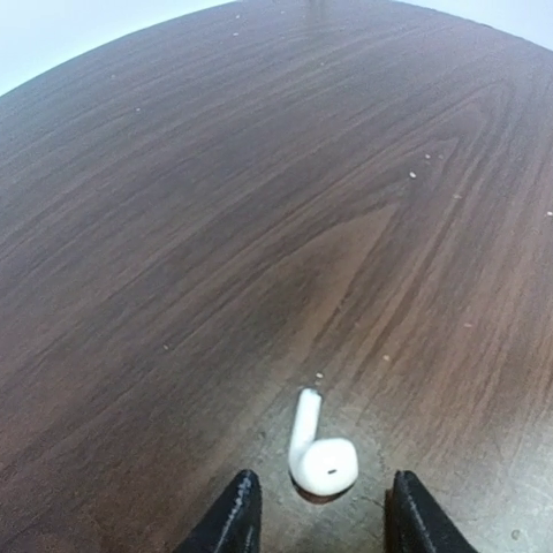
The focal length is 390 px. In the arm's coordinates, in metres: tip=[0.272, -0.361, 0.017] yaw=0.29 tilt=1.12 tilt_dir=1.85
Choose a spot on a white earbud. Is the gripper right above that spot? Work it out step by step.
White earbud: at (324, 466)
Going straight down, the gripper lands at: (326, 489)
Gap right in the image ≈ 0.000 m
Gap up in the image ≈ 0.005 m
Image right, in the arm's axes = (cos(yaw), sin(yaw)) = (cos(0.29), sin(0.29)) = (0.958, 0.286)
Image up, in the arm's axes = (-sin(yaw), cos(yaw)) = (-0.286, 0.958)
Move = gap right × image right + gap up × image up = 0.000 × (0.958, 0.286) + 0.005 × (-0.286, 0.958) = (-0.001, 0.005) m
Goal = tip + move = (0.272, -0.361) + (-0.001, 0.005) = (0.271, -0.356) m
Length of the move = √((-0.001)² + 0.005²) = 0.005 m
Lined up (within 0.02 m)? 0.005 < 0.02, so yes
